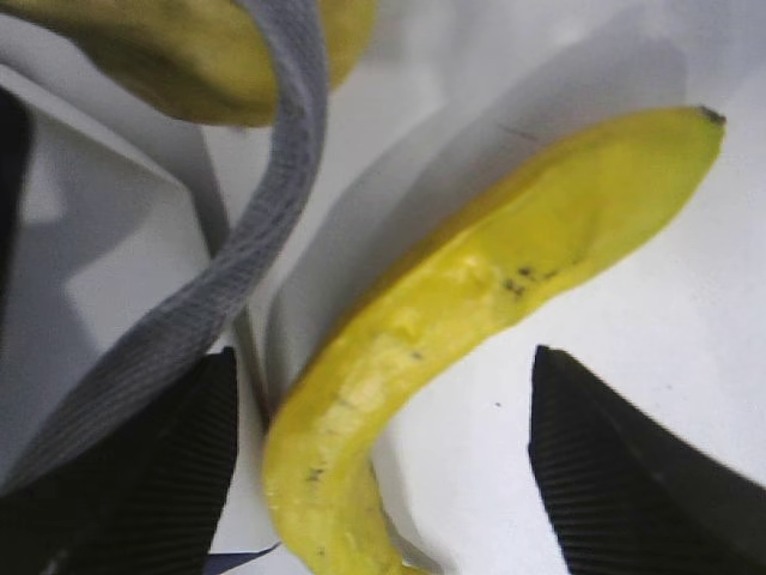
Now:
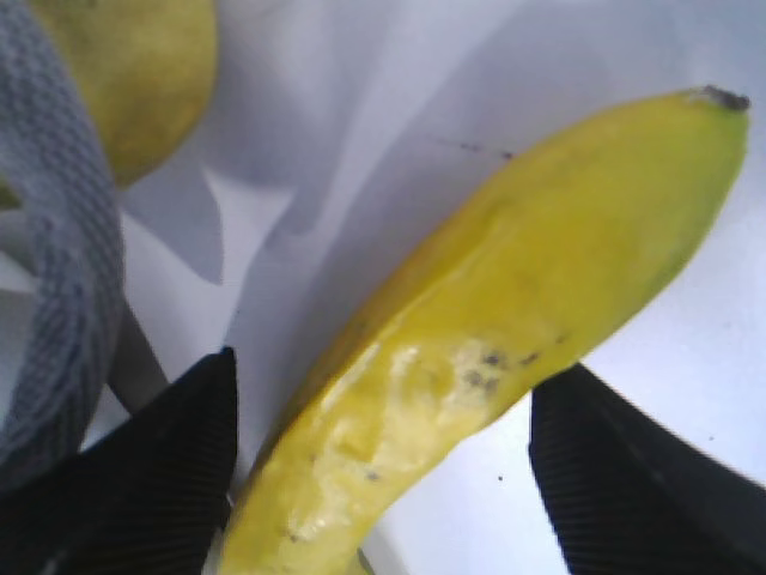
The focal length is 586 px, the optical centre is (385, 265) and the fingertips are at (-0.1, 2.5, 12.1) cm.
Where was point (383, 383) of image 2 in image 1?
[440, 282]
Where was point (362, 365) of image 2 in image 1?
[428, 267]
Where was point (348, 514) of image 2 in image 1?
[390, 387]
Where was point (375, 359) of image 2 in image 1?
[439, 264]
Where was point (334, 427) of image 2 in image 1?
[396, 313]
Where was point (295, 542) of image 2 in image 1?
[343, 406]
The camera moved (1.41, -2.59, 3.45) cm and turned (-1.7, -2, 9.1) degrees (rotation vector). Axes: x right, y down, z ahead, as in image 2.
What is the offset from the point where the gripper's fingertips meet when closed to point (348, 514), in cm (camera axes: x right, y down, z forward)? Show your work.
Match in image 1: (390, 387)
Lens distortion: small
Corrected for the turn = (390, 387) rotated by (1.7, 2, -9.1) degrees = (428, 365)
Parallax in y = 365 - 514 = -149 px
Pixels from centre = 365 - 265 = 100 px
Depth = (focal length × move down - pixels from centre × move ahead) / parallax = (586 × (-2.59) - 100 × 3.45) / (-149) = (-1517.74 - 345) / (-149) = -1862.74 / (-149) = 12.5 cm
Right of the camera = (x - centre x) × depth / focal length = (348 - 385) × 12.5 / 586 = -0.8 cm
Down from the camera = (y - centre y) × depth / focal length = (514 - 265) × 12.5 / 586 = 5.3 cm
Offset = (right, down, depth) - fingertips = (-0.8, 5.3, 12.5) - (-0.1, 2.5, 12.1) = (-0.7, 2.8, 0.4) cm
Would closing now pinch that exact spot? no
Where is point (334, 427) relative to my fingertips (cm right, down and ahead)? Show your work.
Match in image 1: (396, 313)
Lens distortion: small
Corrected for the turn = (396, 313) rotated by (1.7, 2, -9.1) degrees = (422, 292)
Parallax in y = 292 - 427 = -135 px
Pixels from centre = 292 - 265 = 27 px
Depth = (focal length × move down - pixels from centre × move ahead) / parallax = (586 × (-2.59) - 27 × 3.45) / (-135) = (-1517.74 - 93.15) / (-135) = -1610.89 / (-135) = 11.9 cm
Right of the camera = (x - centre x) × depth / focal length = (334 - 385) × 11.9 / 586 = -1.0 cm
Down from the camera = (y - centre y) × depth / focal length = (427 - 265) × 11.9 / 586 = 3.3 cm
Offset = (right, down, depth) - fingertips = (-1.0, 3.3, 11.9) - (-0.1, 2.5, 12.1) = (-0.9, 0.8, -0.2) cm
Would closing now pinch that exact spot? yes
